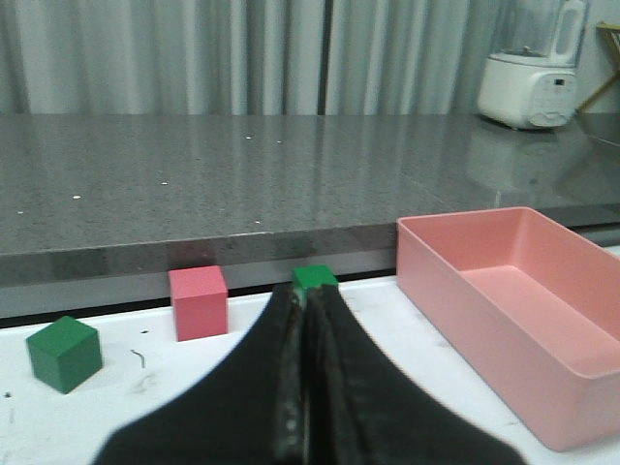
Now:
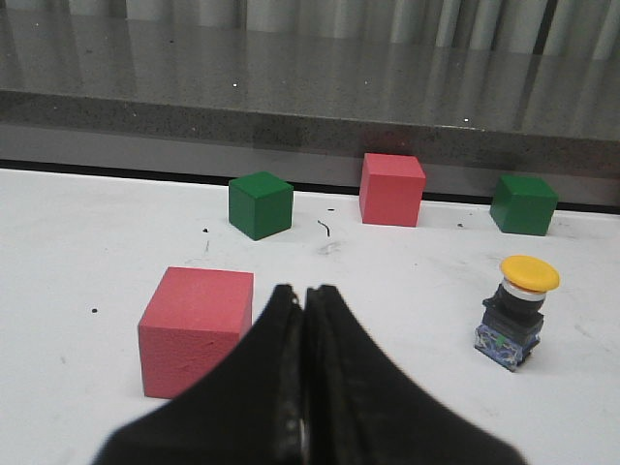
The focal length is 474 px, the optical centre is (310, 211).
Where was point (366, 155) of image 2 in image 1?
[171, 273]
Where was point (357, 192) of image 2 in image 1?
[169, 303]
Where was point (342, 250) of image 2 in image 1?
[158, 382]
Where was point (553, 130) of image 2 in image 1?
[328, 220]
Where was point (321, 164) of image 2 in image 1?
[127, 286]
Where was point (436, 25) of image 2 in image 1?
[230, 97]
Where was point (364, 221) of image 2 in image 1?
[179, 339]
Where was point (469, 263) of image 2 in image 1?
hidden
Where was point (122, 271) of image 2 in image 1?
out of view
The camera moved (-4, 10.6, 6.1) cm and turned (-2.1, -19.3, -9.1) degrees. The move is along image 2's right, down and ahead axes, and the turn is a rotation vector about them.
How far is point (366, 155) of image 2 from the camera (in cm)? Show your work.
In image 1: (171, 273)
Lens distortion: small
With the camera's turn undone = (171, 273) rotated by (2.1, 19.3, 9.1) degrees = (328, 244)
Parallax in y = 244 - 155 = 89 px
Pixels from centre = 244 - 211 = 33 px
Depth = (focal length * move down - pixels from centre * move ahead) / parallax = (474 * 10.6 - 33 * 6.1) / 89 = (5024.4 - 201.3) / 89 = 4823.1 / 89 = 54.2 cm
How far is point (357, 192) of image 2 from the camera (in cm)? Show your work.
In image 1: (169, 303)
Lens distortion: small
With the camera's turn undone = (169, 303) rotated by (2.1, 19.3, 9.1) degrees = (322, 271)
Parallax in y = 271 - 192 = 79 px
Pixels from centre = 271 - 211 = 60 px
Depth = (focal length * move down - pixels from centre * move ahead) / parallax = (474 * 10.6 - 60 * 6.1) / 79 = (5024.4 - 366) / 79 = 4658.4 / 79 = 59.0 cm
